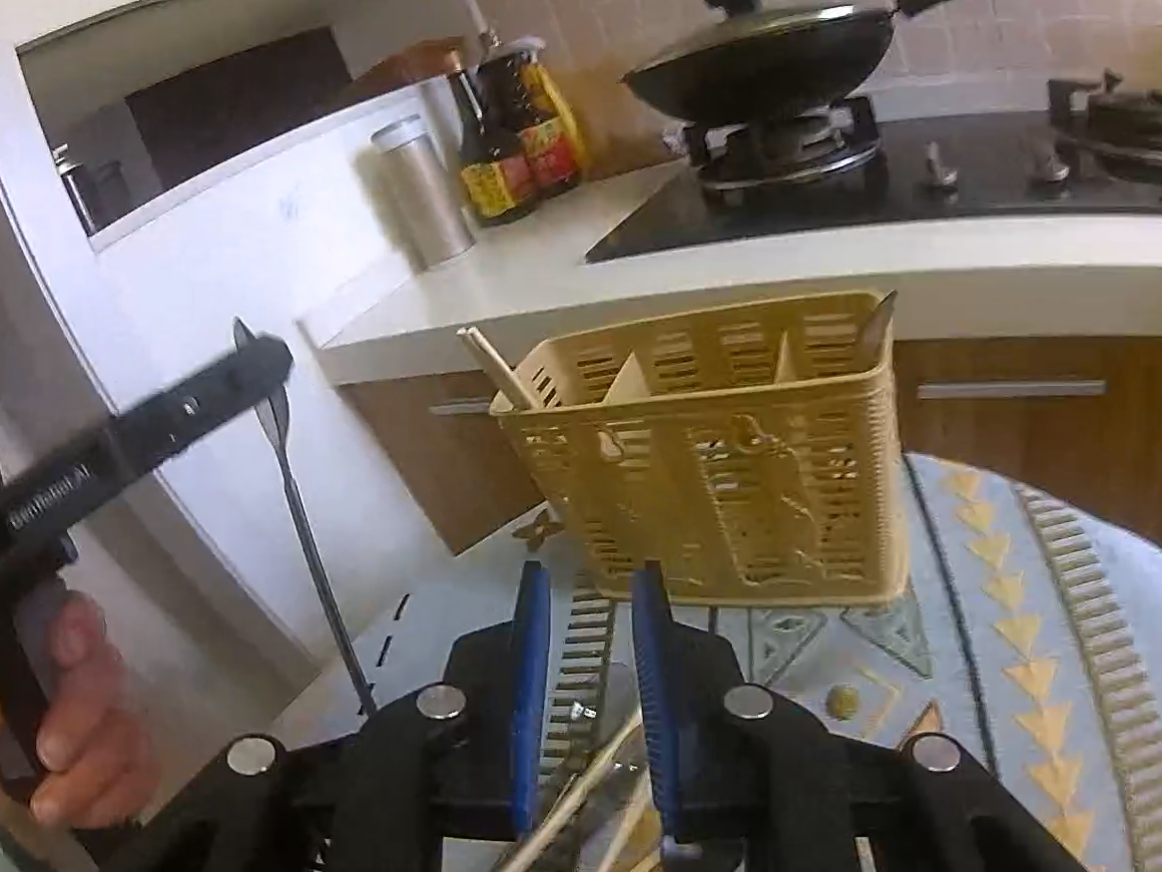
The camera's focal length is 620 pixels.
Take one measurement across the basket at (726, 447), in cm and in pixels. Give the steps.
True span: about 16.1 cm
Edges: (685, 313), (710, 604)
Apparent span = sqrt((710 - 685)^2 + (604 - 313)^2) = 292 px
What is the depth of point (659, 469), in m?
0.28
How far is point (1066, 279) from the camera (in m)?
0.28
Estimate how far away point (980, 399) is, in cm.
37.5
